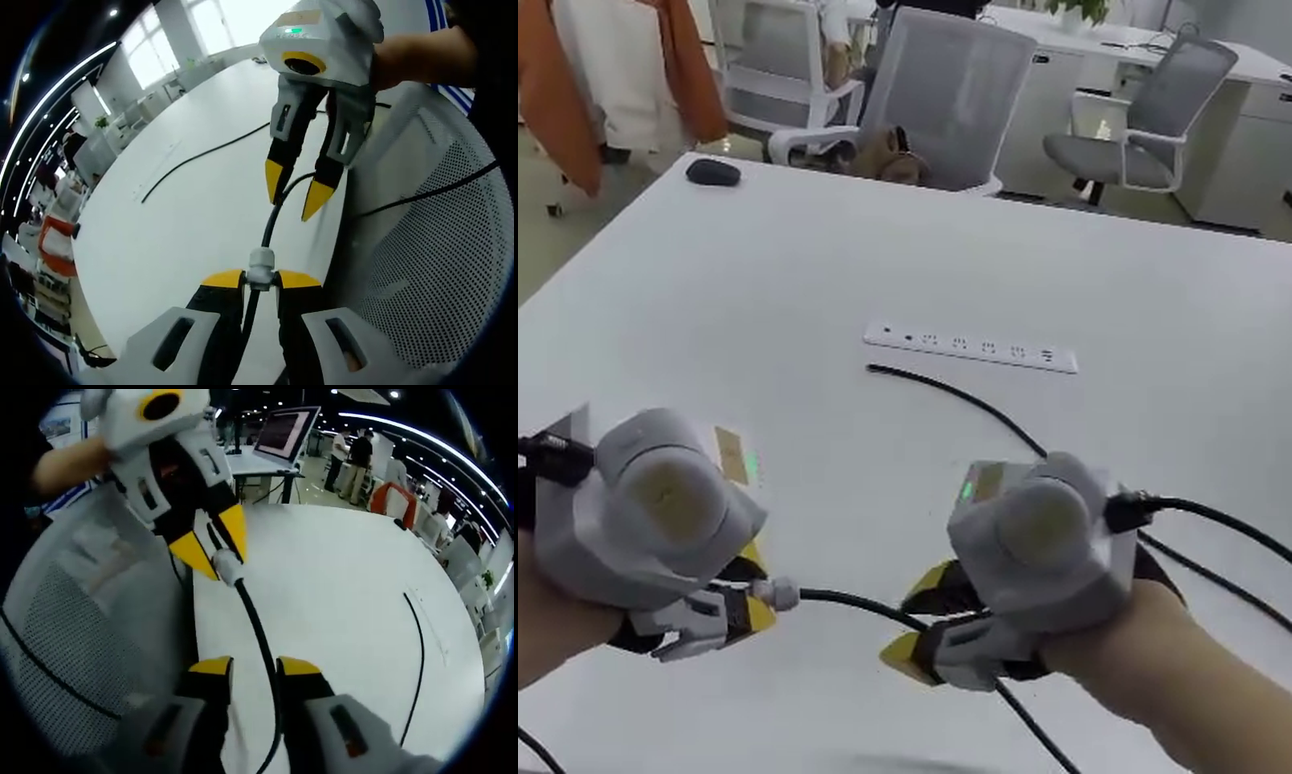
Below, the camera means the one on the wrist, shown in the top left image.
The Euclidean distance from the small white gland near (261,267) to the surface at (171,237) measures 11.8 inches.
Depth-wise, the surface at (248,238) exceeds the small white gland near (261,267) by 7.1 inches.
The actual distance between the surface at (276,329) and the surface at (223,144) is close to 18.8 inches.
The straight-line distance between the surface at (145,221) and the surface at (331,66) is 19.3 inches.
